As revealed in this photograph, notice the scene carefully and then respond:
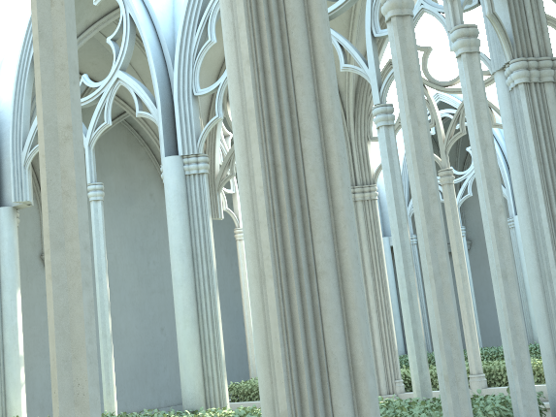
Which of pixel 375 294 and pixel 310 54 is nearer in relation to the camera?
pixel 310 54

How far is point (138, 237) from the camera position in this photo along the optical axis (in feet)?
71.9

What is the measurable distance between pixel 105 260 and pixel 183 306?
1858mm

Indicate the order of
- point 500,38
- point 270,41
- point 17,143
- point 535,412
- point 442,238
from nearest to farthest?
point 270,41 → point 442,238 → point 535,412 → point 500,38 → point 17,143

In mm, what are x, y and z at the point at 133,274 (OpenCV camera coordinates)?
(-3621, 1659, 21541)

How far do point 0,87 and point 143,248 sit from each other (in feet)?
27.7

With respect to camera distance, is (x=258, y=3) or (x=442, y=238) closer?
(x=258, y=3)

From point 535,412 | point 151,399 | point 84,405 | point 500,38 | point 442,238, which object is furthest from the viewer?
point 151,399

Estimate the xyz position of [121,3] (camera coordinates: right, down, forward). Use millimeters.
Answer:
(-2198, -2887, 11913)

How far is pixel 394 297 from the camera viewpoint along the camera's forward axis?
2321 centimetres

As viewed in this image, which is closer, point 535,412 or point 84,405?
point 84,405

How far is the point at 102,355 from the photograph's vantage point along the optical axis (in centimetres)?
1174

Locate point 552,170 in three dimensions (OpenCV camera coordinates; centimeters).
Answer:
(262, -37, 830)

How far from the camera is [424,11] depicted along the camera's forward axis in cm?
933

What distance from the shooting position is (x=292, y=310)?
4.33m

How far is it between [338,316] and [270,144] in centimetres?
94

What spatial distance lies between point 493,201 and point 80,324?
465cm

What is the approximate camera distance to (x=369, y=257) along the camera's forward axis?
1463 centimetres

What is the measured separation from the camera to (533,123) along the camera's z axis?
8.35m

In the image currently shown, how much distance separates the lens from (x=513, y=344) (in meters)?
6.87

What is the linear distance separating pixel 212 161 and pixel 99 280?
5482 millimetres

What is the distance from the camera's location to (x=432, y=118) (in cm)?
1434

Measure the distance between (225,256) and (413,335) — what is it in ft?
52.1
